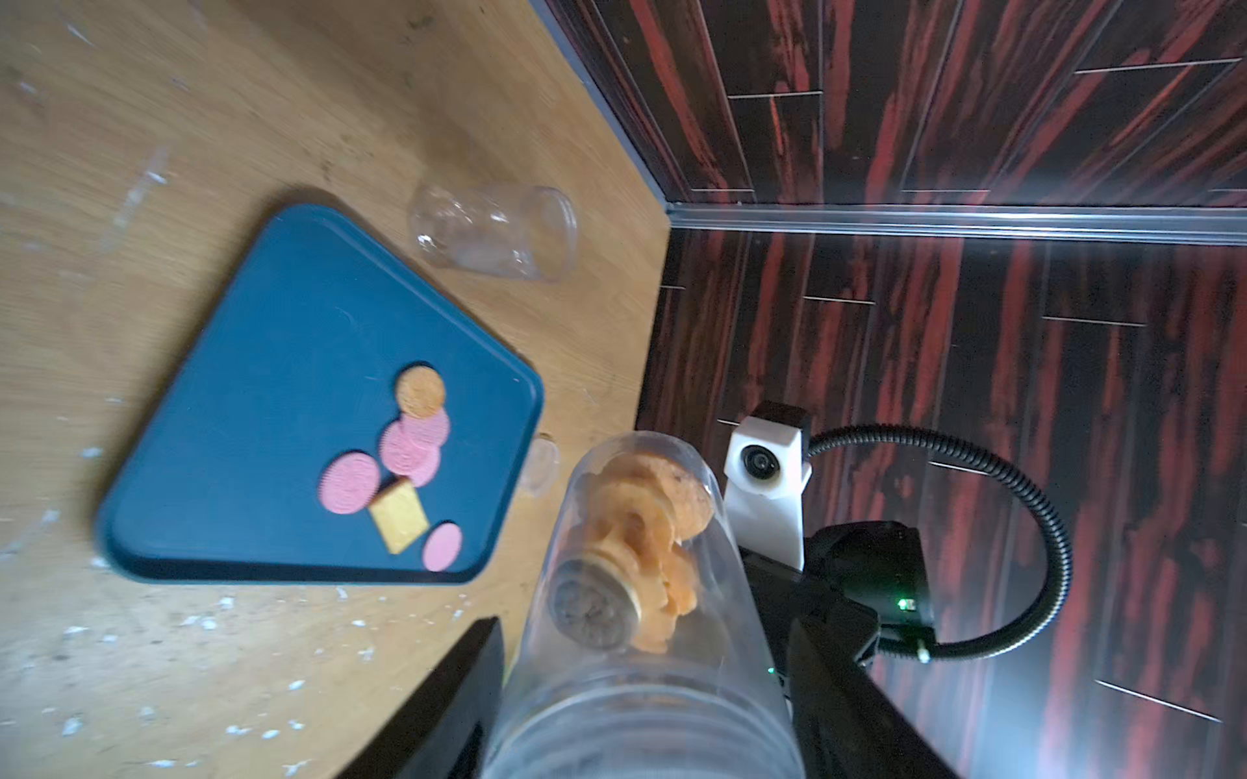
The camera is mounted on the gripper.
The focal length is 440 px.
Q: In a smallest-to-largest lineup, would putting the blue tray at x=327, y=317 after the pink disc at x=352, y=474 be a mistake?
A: no
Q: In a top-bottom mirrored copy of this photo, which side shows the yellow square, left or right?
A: left
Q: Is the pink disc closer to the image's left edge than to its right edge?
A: yes
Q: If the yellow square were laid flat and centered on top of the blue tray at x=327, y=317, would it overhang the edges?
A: no
